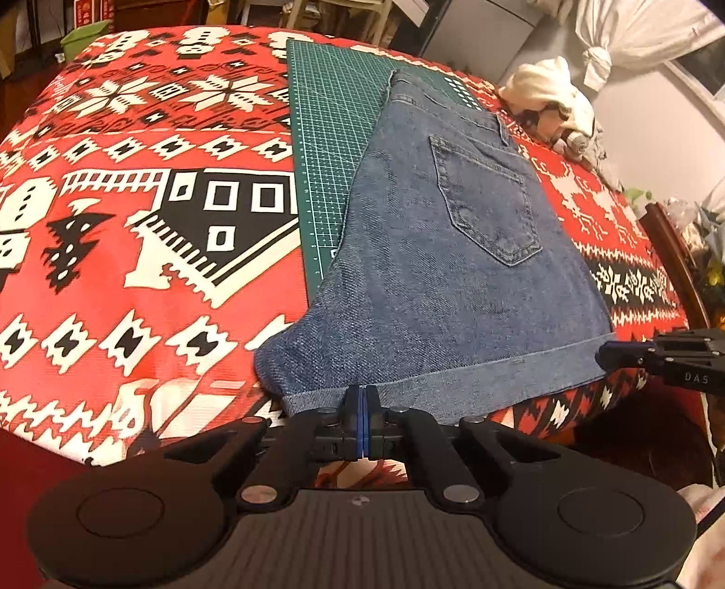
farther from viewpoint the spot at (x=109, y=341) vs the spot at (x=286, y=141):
The spot at (x=286, y=141).
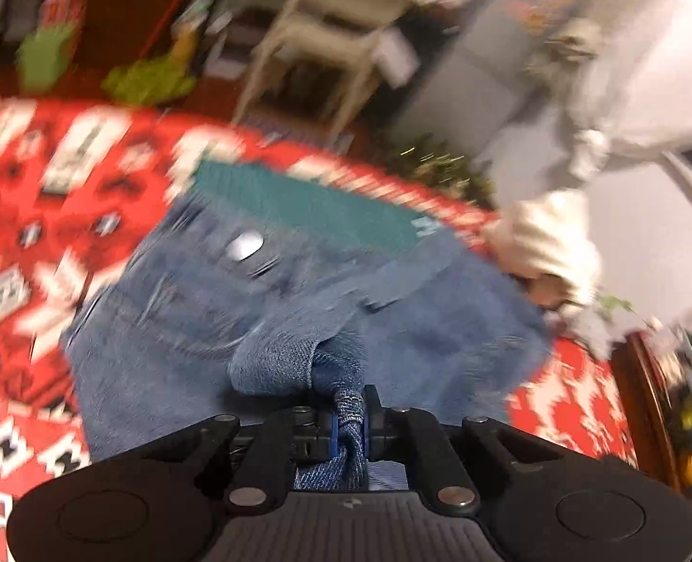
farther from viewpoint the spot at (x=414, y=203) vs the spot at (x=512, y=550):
The spot at (x=414, y=203).
